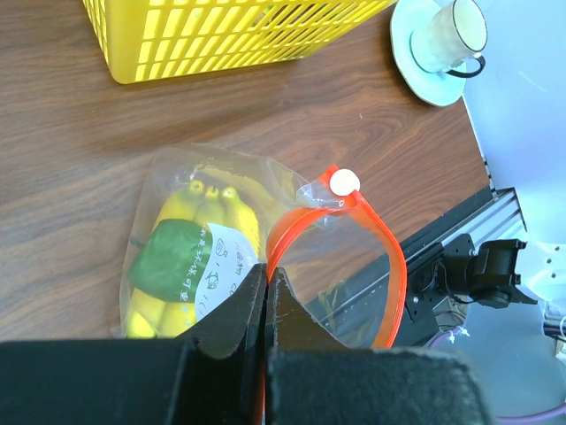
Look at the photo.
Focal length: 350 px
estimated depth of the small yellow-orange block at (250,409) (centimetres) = not in frame
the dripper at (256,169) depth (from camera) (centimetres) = dripper not found
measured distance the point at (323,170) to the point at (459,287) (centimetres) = 27.2
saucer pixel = (402,44)
